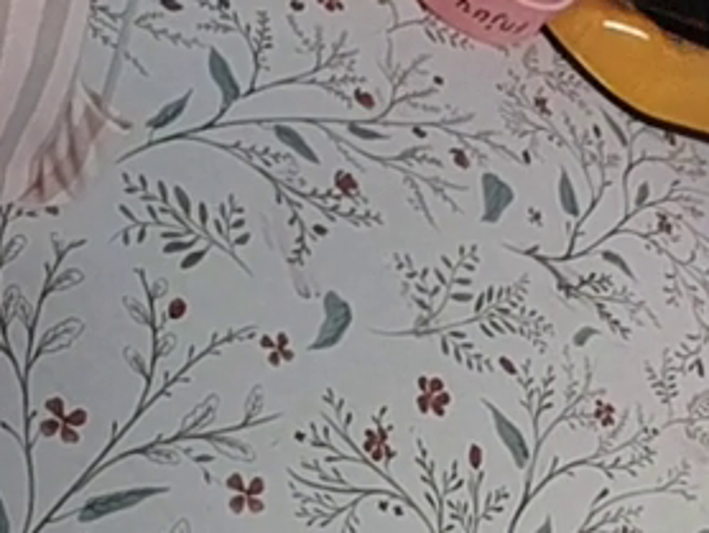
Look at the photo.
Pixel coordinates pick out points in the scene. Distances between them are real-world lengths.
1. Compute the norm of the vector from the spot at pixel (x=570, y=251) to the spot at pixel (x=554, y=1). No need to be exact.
14 centimetres
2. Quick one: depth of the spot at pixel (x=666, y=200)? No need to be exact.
52 centimetres
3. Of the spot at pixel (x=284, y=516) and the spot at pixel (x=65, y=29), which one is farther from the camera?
The spot at pixel (x=284, y=516)
